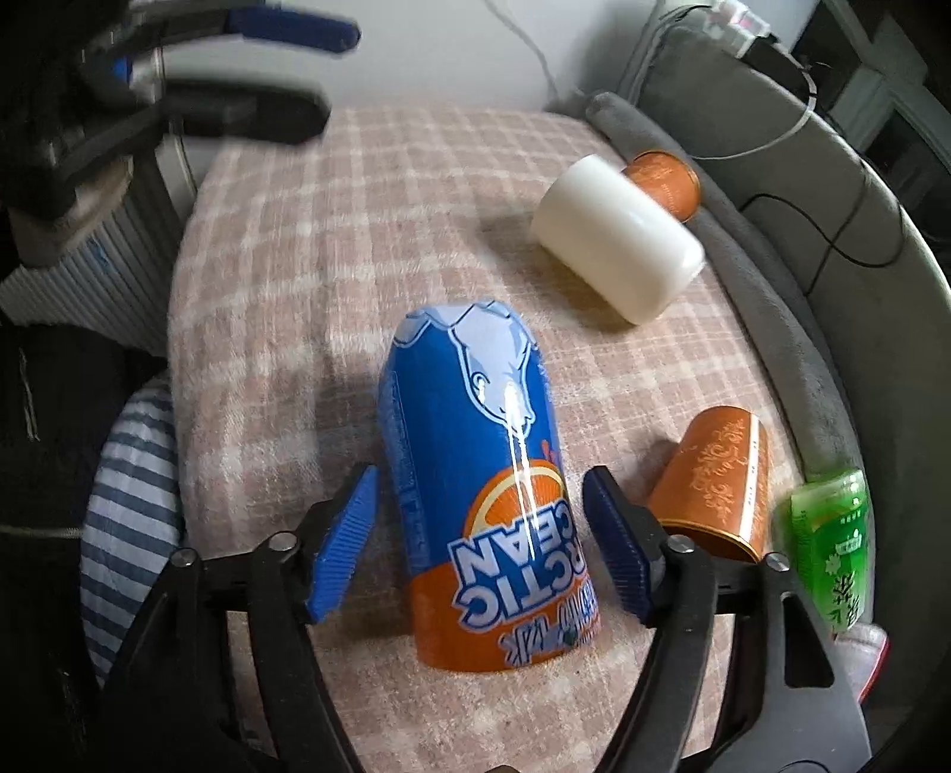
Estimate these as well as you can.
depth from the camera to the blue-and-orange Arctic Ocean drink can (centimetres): 9
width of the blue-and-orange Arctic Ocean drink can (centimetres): 5
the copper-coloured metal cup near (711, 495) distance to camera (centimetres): 12
